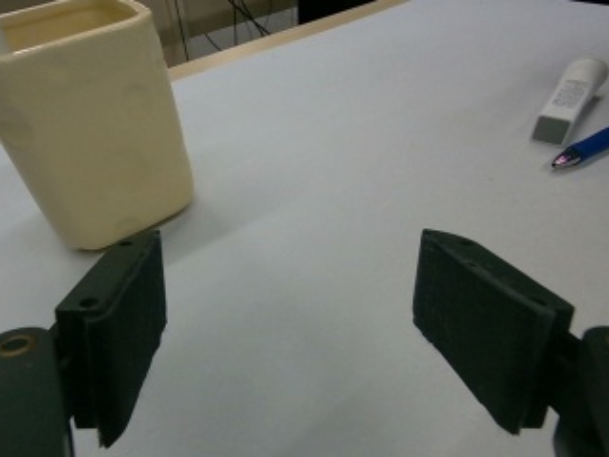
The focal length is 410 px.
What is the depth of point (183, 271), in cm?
21.7
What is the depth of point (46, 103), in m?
0.172
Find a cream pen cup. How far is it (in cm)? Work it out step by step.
Location: (73, 94)
Edge pixels: (4, 146), (171, 93)
Size in pixels = √((171 - 4)² + (146 - 93)²) = 175 px
Actual size ≈ 7.9 cm
Distance = focal length · actual size / size in pixels = 410 · 7.9 / 175 = 18.5 cm
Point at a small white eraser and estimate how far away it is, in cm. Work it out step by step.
Location: (585, 71)
Edge pixels: (554, 91), (581, 108)
Size in pixels = √((581 - 554)² + (108 - 91)²) = 32 px
Actual size ≈ 2.1 cm
Distance = focal length · actual size / size in pixels = 410 · 2.1 / 32 = 26.9 cm
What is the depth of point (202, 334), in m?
0.187
